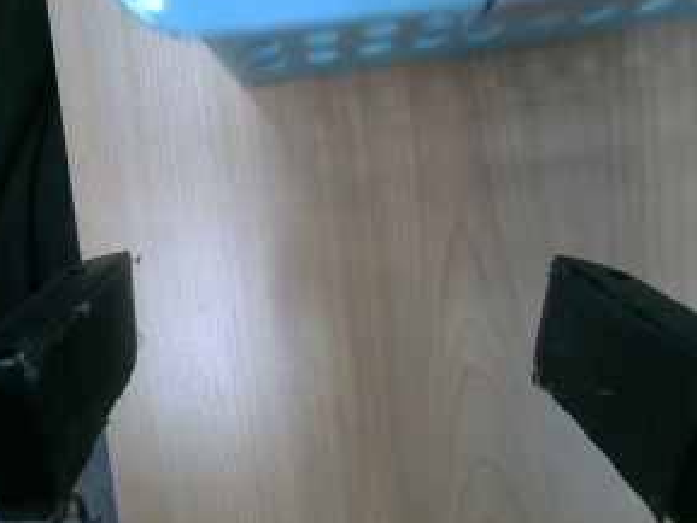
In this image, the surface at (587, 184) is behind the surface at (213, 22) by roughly 9 centimetres.
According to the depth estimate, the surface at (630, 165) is 17 centimetres from the camera.
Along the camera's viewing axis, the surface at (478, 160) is 17 centimetres out.
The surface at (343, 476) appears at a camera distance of 18 centimetres.
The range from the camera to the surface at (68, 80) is 17 centimetres.
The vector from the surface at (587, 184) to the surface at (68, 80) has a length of 17 centimetres.
